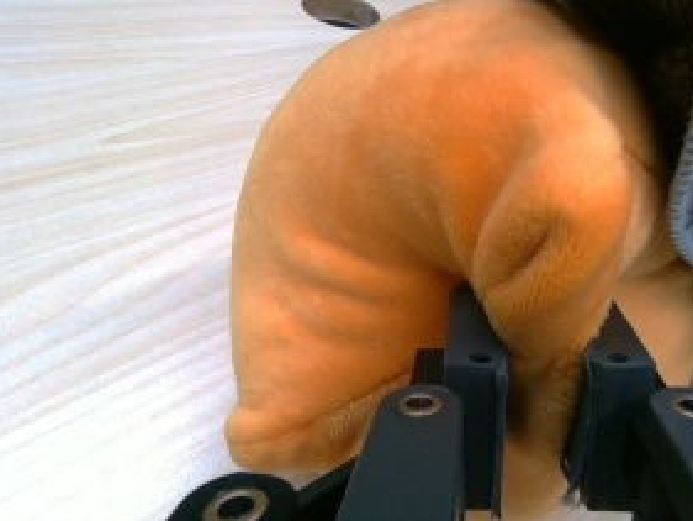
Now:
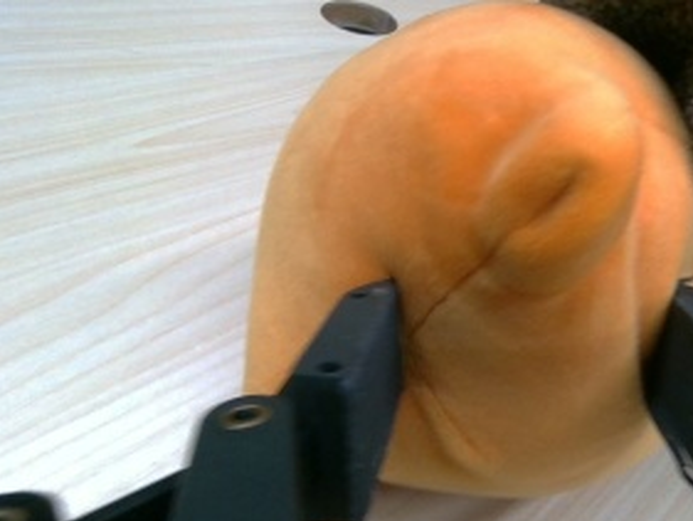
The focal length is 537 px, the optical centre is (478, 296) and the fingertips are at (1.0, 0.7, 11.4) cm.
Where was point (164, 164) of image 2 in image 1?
[131, 160]
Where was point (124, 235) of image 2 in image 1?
[85, 234]
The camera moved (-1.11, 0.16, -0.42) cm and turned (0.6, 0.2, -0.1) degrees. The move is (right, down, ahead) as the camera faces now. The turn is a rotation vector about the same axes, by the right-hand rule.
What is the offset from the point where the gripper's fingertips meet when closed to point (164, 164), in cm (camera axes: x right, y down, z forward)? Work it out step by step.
In image 1: (131, 160)
Lens distortion: small
Corrected for the turn = (131, 160) rotated by (-0.6, -0.2, 0.1) degrees = (129, 165)
Parallax in x = 129 - 164 = -35 px
Pixels from centre = 129 - 478 = -349 px
Depth = (focal length * move right - pixels from centre * move ahead) / parallax = (537 * (-1.11) - (-349) * (-0.42)) / (-35) = (-596.07 - 146.58) / (-35) = -742.65 / (-35) = 21.2 cm
Right of the camera = (x - centre x) * depth / focal length = (164 - 478) * 21.2 / 537 = -12.4 cm
Down from the camera = (y - centre y) * depth / focal length = (164 - 296) * 21.2 / 537 = -5.2 cm
From the fingertips = (right, down, depth) - fingertips = (-12.4, -5.2, 21.2) - (1.0, 0.7, 11.4) = (-13.4, -5.9, 9.8) cm
Would the fingertips close on that exact spot? no
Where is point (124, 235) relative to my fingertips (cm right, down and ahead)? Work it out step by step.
In image 1: (85, 234)
Lens distortion: small
Corrected for the turn = (85, 234) rotated by (-0.6, -0.2, 0.1) degrees = (83, 239)
Parallax in x = 83 - 124 = -41 px
Pixels from centre = 83 - 478 = -395 px
Depth = (focal length * move right - pixels from centre * move ahead) / parallax = (537 * (-1.11) - (-395) * (-0.42)) / (-41) = (-596.07 - 165.9) / (-41) = -761.97 / (-41) = 18.6 cm
Right of the camera = (x - centre x) * depth / focal length = (124 - 478) * 18.6 / 537 = -12.3 cm
Down from the camera = (y - centre y) * depth / focal length = (235 - 296) * 18.6 / 537 = -2.1 cm
From the fingertips = (right, down, depth) - fingertips = (-12.3, -2.1, 18.6) - (1.0, 0.7, 11.4) = (-13.3, -2.8, 7.2) cm
Would the fingertips close on that exact spot? no
